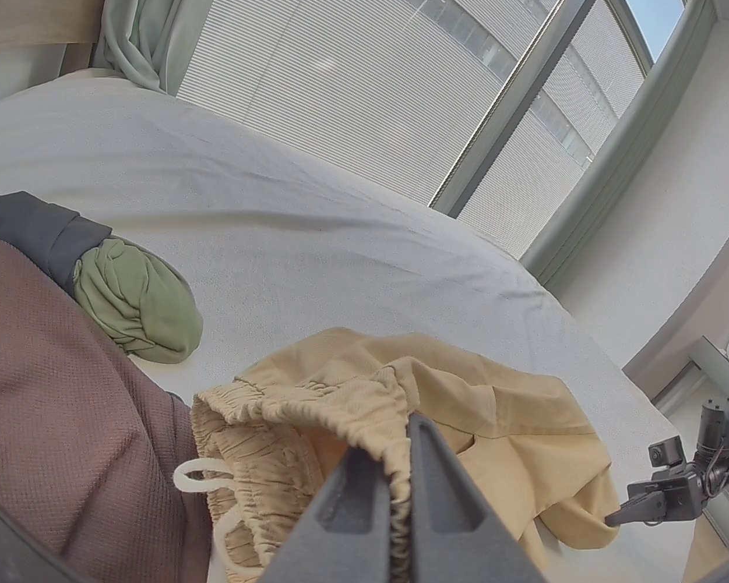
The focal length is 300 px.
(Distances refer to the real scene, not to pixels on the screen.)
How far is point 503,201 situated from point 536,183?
253mm

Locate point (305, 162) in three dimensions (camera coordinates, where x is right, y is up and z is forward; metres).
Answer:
(-0.198, 0.415, 0.920)

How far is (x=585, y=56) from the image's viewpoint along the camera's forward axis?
1.049 meters

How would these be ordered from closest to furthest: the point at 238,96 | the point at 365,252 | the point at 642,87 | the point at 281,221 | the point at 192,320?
the point at 192,320 → the point at 281,221 → the point at 365,252 → the point at 238,96 → the point at 642,87

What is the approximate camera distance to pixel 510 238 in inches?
67.05

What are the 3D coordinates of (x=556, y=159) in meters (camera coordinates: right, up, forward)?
(1.098, 0.745, 1.421)

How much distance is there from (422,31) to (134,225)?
127.9 centimetres

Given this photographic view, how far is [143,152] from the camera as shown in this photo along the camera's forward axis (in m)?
0.442

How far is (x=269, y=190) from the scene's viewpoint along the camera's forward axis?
595 millimetres

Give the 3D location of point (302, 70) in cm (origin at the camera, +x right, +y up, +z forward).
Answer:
(-25.4, 82.9, 96.1)

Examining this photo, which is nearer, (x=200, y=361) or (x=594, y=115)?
(x=200, y=361)

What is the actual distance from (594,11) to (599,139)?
2.553 feet

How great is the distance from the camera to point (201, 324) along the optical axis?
26.3 centimetres

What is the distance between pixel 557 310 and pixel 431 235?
62.7cm

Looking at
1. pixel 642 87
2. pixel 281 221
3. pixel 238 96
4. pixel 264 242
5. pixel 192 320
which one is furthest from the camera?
pixel 642 87

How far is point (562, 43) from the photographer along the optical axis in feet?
3.121

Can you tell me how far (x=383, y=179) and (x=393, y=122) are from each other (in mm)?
271

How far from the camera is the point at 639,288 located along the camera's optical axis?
1.453m

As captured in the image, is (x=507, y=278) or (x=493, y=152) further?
(x=493, y=152)

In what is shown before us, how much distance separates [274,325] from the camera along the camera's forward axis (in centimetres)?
33.1

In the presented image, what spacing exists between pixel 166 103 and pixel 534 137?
1617 millimetres

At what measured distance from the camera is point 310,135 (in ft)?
3.728

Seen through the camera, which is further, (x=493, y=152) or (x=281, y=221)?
(x=493, y=152)
